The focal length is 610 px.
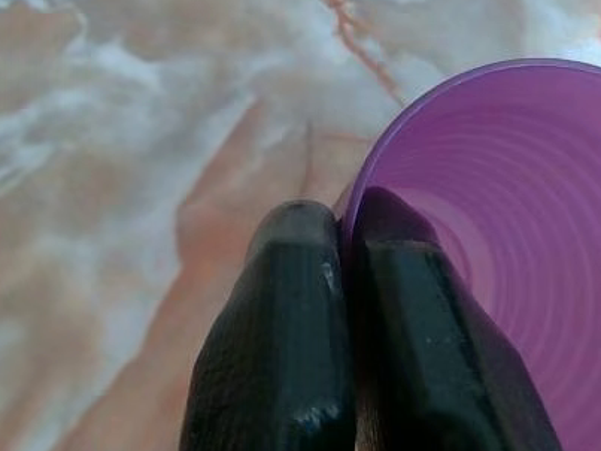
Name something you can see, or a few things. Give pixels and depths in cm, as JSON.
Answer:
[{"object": "cup", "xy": [580, 287], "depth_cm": 14.3}]

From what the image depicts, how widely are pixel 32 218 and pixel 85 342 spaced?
48mm

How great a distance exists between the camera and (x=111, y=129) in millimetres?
220

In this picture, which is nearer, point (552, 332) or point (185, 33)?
point (552, 332)

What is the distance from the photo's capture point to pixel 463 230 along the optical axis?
6.63 inches

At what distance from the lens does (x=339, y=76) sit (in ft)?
0.756

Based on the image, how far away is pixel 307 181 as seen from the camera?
21.3 centimetres

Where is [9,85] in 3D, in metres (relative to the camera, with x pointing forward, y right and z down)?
(0.227, -0.111, -0.053)

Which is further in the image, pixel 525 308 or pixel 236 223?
pixel 236 223

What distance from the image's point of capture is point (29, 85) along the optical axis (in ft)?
0.745

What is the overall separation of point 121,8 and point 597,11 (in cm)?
19.5

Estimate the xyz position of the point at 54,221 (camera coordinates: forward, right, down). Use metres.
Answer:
(0.206, -0.083, -0.001)

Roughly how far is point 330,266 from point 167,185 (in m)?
0.148

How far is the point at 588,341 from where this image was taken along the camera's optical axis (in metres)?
0.139

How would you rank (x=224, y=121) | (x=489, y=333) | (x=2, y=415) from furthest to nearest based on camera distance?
1. (x=224, y=121)
2. (x=2, y=415)
3. (x=489, y=333)

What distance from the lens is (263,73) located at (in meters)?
0.231

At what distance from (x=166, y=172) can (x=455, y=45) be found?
0.122 m

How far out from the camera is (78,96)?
226 millimetres
